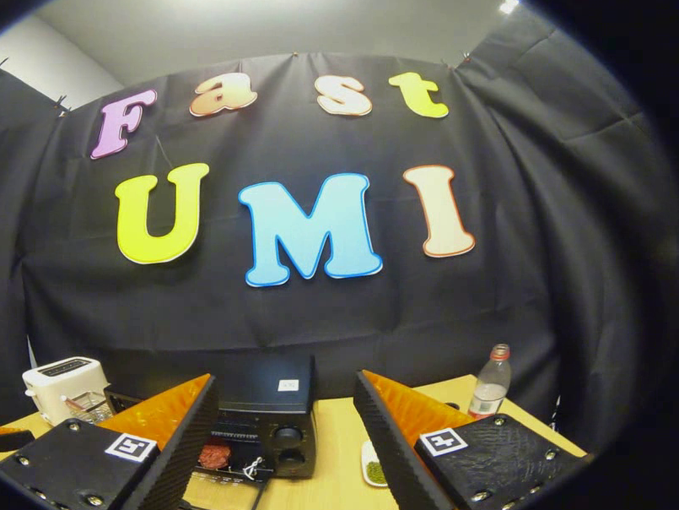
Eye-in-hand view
<question>From this vantage point, how far off is the oven near (266, 420)?</question>
<answer>25.8 cm</answer>
<question>If I'm looking through this camera, how far away is the food near (215, 455)?</question>
<answer>27.0 cm</answer>
<question>hey which is further back, the surface at (95, 312) or the surface at (470, 170)</question>
<answer>The surface at (470, 170)</answer>
<question>distance the food near (215, 455) and the surface at (470, 170)</question>
<answer>97.4 cm</answer>
<question>Roughly how far is the surface at (95, 312) from the oven near (266, 420) in the actual scene?</question>
<answer>64.3 cm</answer>
<question>please estimate depth for the surface at (487, 265)</question>
<answer>68.4 cm</answer>
